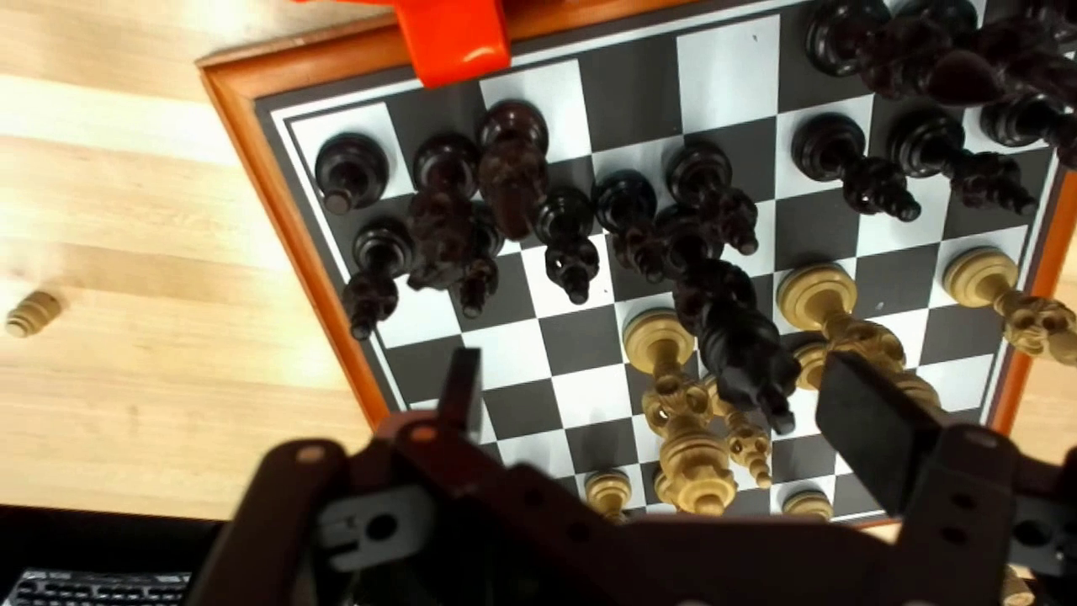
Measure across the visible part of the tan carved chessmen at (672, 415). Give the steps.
Real span ≈ 2.8 cm
Edge pixels: (647, 422), (711, 406)
Apparent span = √((711 - 647)² + (422 - 406)²) = 66 px
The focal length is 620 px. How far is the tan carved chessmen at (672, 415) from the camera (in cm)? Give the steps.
Distance = focal length × real span / apparent span = 620 × 2.8 / 66 = 26.3 cm
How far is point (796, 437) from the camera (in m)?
0.36
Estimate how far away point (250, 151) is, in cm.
26.2
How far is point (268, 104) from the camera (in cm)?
24.6
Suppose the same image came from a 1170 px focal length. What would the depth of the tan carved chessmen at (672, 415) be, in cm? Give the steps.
Distance = focal length × real span / apparent span = 1170 × 2.8 / 66 = 49.6 cm
